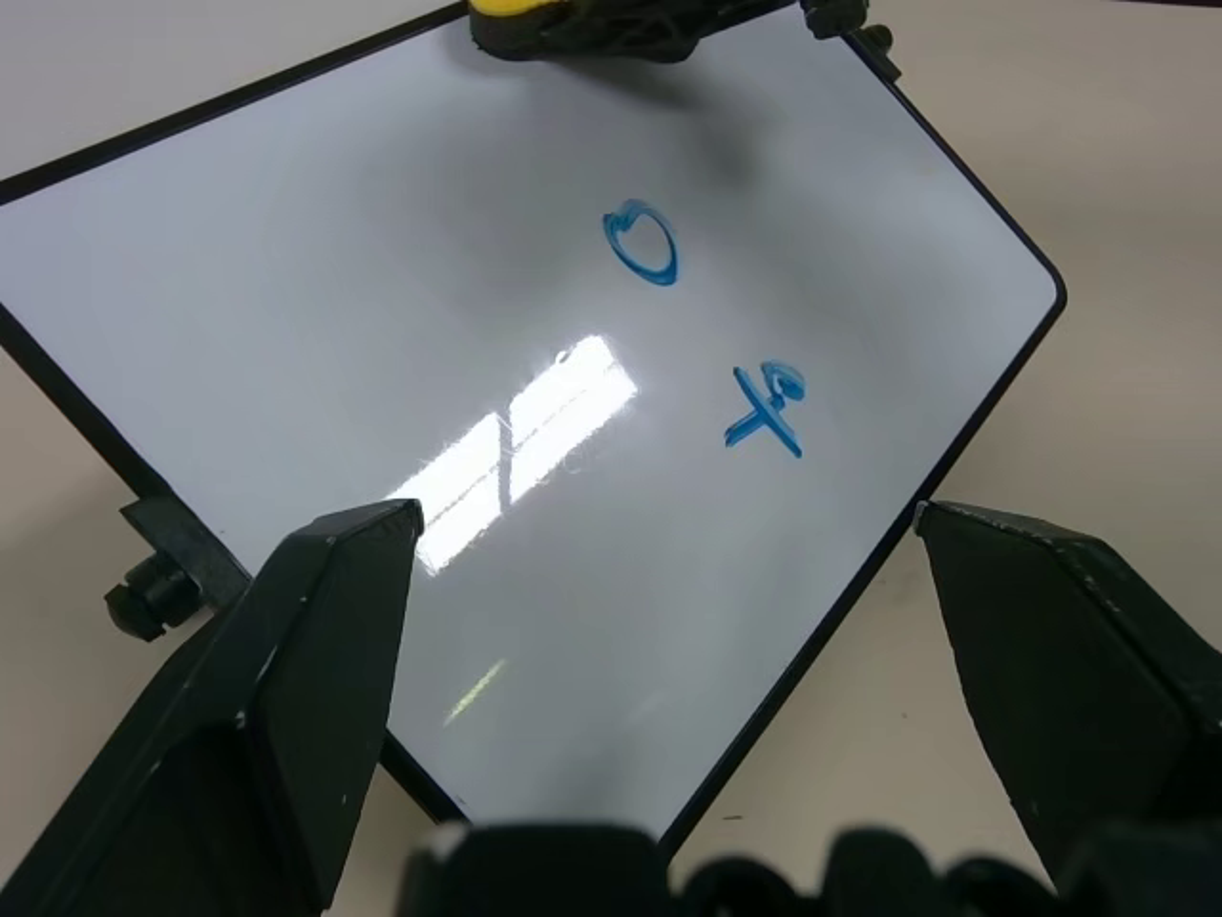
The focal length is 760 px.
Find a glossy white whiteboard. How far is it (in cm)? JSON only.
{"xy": [346, 295], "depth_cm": 15.8}
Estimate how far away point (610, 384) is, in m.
0.181
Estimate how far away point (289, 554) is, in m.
0.076
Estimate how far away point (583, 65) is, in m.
0.209
